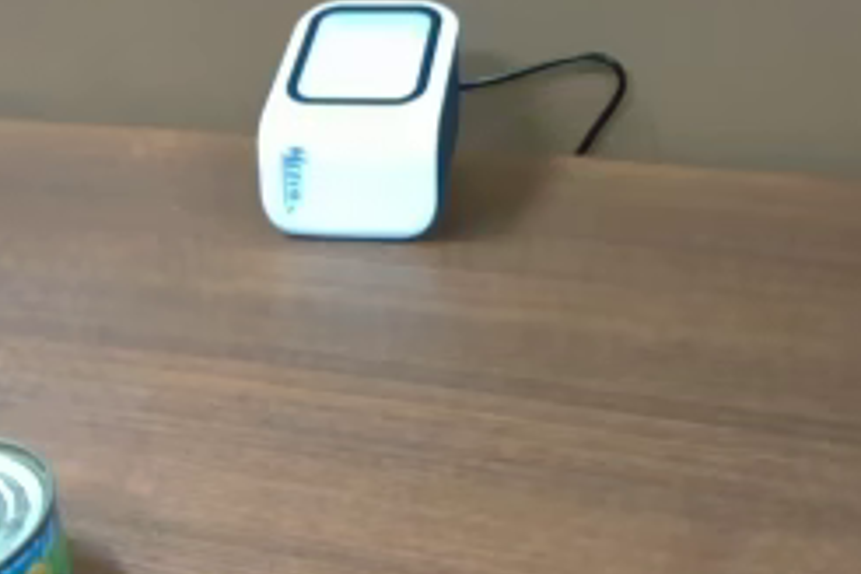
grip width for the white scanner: 9.6 centimetres
